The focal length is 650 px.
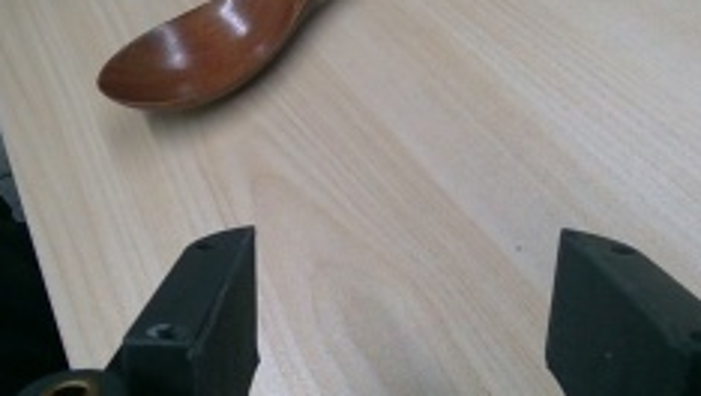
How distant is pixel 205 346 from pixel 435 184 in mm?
105

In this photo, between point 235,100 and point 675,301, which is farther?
point 235,100

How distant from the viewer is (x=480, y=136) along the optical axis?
0.561 ft

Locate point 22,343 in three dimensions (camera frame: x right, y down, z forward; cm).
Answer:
(-14.2, 6.3, 27.6)

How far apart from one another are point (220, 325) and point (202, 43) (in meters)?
0.15

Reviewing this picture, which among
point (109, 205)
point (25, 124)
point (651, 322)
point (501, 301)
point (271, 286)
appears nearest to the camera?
point (651, 322)

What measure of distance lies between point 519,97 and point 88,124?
5.67 inches

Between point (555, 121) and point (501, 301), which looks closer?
point (501, 301)

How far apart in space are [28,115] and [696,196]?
218mm

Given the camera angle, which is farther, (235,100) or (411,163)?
(235,100)

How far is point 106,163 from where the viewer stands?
0.21m

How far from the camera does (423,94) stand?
0.607ft

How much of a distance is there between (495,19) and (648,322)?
137 millimetres

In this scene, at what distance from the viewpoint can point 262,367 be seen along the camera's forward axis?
153 millimetres

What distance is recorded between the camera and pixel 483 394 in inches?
5.28

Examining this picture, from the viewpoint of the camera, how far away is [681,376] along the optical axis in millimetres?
66

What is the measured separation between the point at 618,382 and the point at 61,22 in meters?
0.26

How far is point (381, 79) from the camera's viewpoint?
19.3cm

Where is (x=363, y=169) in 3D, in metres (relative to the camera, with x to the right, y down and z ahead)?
(0.004, -0.008, 0.177)

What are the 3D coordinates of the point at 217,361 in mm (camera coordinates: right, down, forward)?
(-16, 19, 76)

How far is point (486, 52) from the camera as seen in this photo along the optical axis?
7.33 inches

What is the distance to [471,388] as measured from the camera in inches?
5.34

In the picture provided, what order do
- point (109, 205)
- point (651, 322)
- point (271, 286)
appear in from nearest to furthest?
point (651, 322) < point (271, 286) < point (109, 205)
